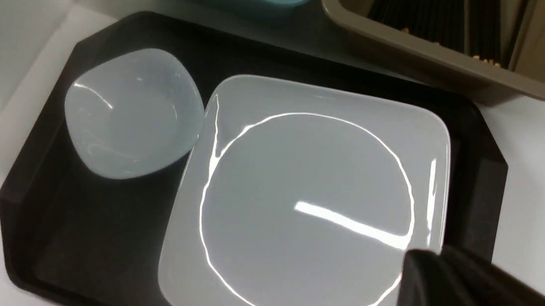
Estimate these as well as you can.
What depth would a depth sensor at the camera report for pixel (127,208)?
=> 0.426 m.
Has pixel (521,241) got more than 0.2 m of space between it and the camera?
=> Yes.
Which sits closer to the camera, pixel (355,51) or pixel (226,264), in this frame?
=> Pixel (226,264).
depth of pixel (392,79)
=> 0.462 m.
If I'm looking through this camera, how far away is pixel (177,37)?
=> 0.485 m.
